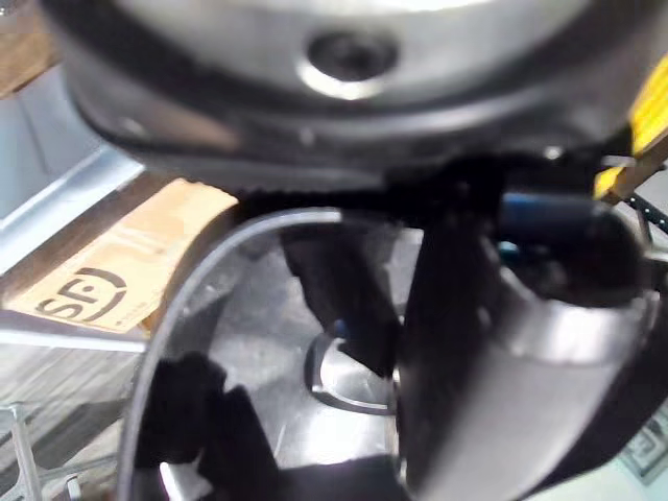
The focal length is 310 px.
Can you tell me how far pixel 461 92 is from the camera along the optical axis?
1.78 inches

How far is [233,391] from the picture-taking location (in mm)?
126

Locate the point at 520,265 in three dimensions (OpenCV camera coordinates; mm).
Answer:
(25, 0, 45)

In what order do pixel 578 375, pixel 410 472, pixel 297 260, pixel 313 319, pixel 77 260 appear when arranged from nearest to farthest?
pixel 578 375, pixel 410 472, pixel 297 260, pixel 313 319, pixel 77 260

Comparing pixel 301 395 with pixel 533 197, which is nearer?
pixel 533 197

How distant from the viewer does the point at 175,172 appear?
0.207 ft

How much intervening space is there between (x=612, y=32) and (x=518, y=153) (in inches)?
0.70

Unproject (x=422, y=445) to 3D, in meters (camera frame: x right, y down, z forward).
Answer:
(0.015, 0.035, 0.062)

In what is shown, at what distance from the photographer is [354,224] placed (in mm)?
79

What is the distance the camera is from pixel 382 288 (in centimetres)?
9.1

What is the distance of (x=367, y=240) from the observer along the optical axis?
0.274 ft

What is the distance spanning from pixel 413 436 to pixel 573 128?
0.062 metres

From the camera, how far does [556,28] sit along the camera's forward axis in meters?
0.040

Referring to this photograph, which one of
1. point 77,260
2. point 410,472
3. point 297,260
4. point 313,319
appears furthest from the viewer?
point 77,260

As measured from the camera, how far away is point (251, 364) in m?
0.126

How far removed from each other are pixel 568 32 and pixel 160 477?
14.2 centimetres

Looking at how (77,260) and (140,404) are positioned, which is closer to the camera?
(140,404)

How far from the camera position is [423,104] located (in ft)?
0.152

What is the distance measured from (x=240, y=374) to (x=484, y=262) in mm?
110

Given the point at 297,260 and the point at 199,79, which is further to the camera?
the point at 297,260

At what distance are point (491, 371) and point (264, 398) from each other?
0.375 ft

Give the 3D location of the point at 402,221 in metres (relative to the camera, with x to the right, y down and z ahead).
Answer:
(0.014, -0.011, 0.077)
